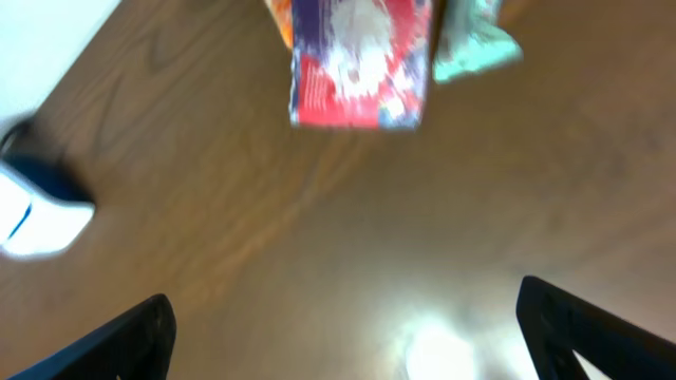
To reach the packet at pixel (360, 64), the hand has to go right.
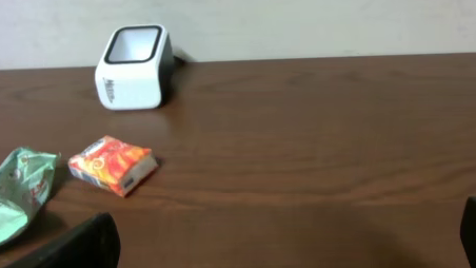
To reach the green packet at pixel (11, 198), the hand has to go left.
